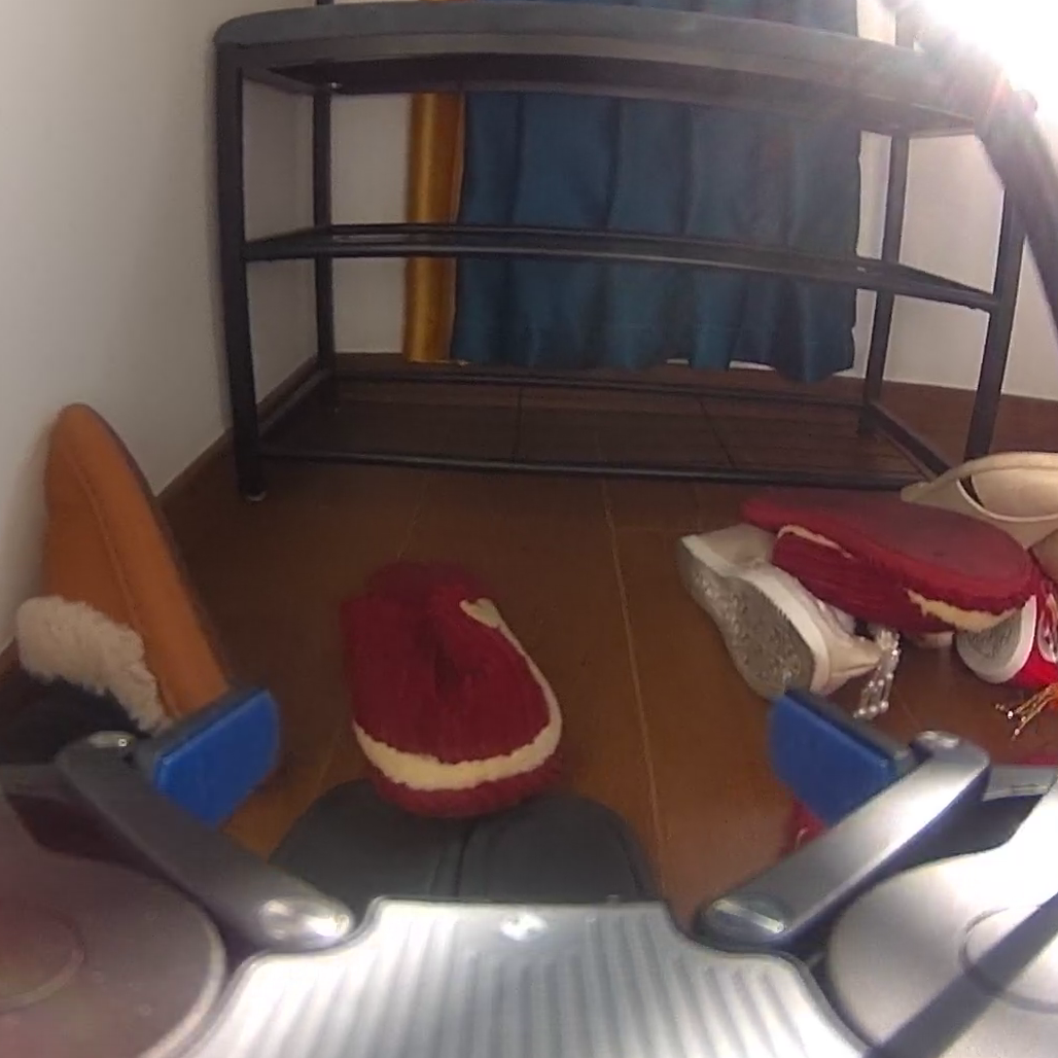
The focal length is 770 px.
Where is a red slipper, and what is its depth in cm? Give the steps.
Position in the image: (453, 710)
Edge pixels: (351, 702), (540, 673)
Apparent size = sqrt((540 - 351)**2 + (702 - 673)**2) = 191 px
Real size ~ 11.0 cm
Depth = focal length * real size / apparent size = 770 * 11.0 / 191 = 44.3 cm
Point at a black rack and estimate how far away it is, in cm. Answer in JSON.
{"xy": [321, 50], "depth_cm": 59.3}
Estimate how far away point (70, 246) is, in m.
0.440
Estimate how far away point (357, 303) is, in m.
1.041
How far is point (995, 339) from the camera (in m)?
0.667
